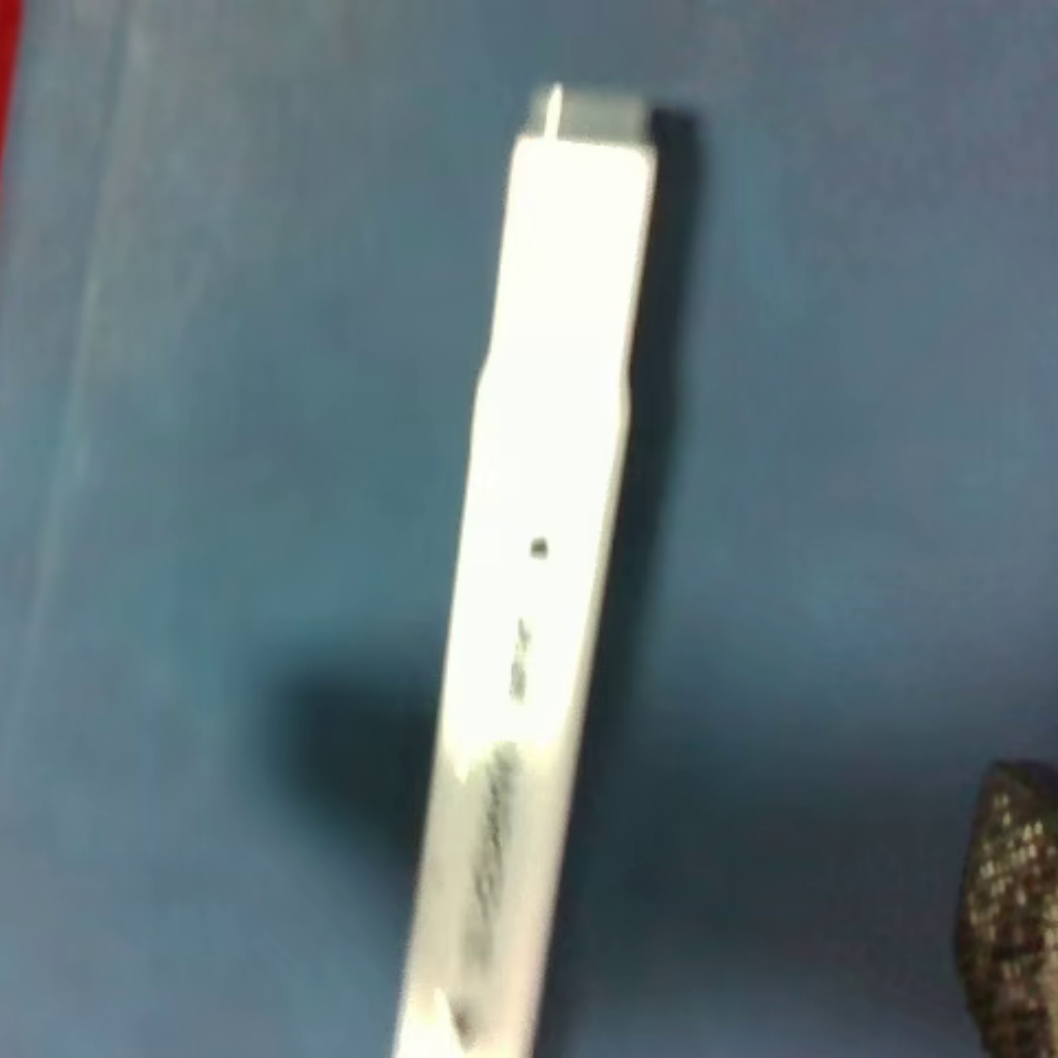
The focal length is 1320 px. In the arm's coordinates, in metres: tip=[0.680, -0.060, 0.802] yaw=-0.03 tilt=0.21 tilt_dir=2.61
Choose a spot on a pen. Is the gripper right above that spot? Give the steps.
Pen: pixel (547, 574)
Where the gripper would land: (479, 732)
Gap right in the picture ≈ 0.006 m
Gap up in the picture ≈ 0.019 m
Picture right, in the arm's axes = (cos(yaw), sin(yaw)) = (cos(-0.03), sin(-0.03)) = (1.000, -0.030)
Picture up, in the arm's axes = (-sin(yaw), cos(yaw)) = (0.030, 1.000)
Move = gap right × picture right + gap up × picture up = 0.006 × (1.000, -0.030) + 0.019 × (0.030, 1.000) = (0.007, 0.019) m
New position = tip + move = (0.680, -0.060) + (0.007, 0.019) = (0.687, -0.041) m
Distance to move = √(0.007² + 0.019²) = 0.02025 m
Lined up (within 0.02 m)? 0.02025 ≥ 0.02, so no
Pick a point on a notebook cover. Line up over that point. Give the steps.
Notebook cover: pixel (221, 441)
Where the gripper would land: (479, 732)
Gap right in the picture ≈ -0.033 m
Gap up in the picture ≈ 0.030 m
Picture right, in the arm's axes = (cos(yaw), sin(yaw)) = (cos(-0.03), sin(-0.03)) = (1.000, -0.030)
Picture up, in the arm's axes = (-sin(yaw), cos(yaw)) = (0.030, 1.000)
Move = gap right × picture right + gap up × picture up = -0.033 × (1.000, -0.030) + 0.030 × (0.030, 1.000) = (-0.032, 0.031) m
New position = tip + move = (0.680, -0.060) + (-0.032, 0.031) = (0.648, -0.029) m
Distance to move = √((-0.032)² + 0.031²) = 0.045 m
Already lined up (within 0.02 m)? 0.045 ≥ 0.02, so no
